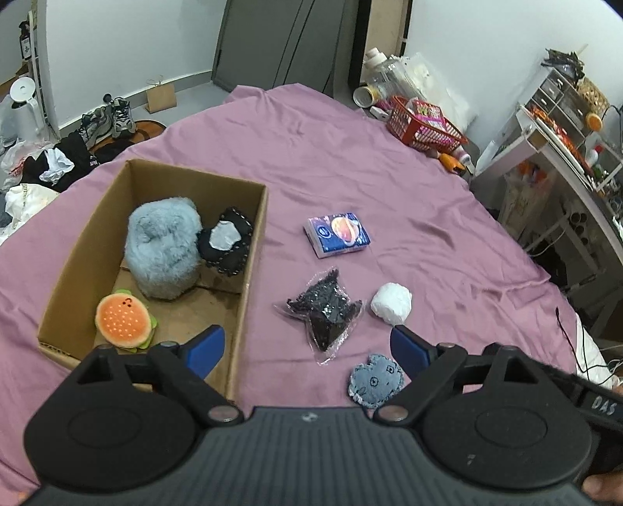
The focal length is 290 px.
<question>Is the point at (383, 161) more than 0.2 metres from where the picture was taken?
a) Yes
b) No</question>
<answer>a) Yes</answer>
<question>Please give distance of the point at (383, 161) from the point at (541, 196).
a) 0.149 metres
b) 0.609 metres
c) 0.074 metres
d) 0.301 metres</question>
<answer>b) 0.609 metres</answer>
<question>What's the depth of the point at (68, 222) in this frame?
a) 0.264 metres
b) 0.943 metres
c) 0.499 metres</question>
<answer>a) 0.264 metres</answer>
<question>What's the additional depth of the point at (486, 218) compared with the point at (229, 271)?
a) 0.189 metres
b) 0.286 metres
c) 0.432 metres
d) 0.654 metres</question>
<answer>b) 0.286 metres</answer>
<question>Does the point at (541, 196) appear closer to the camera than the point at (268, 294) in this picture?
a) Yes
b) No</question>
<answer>b) No</answer>
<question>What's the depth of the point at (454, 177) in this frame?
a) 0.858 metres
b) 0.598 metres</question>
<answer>b) 0.598 metres</answer>
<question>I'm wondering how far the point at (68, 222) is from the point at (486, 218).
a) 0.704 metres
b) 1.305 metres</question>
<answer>a) 0.704 metres</answer>
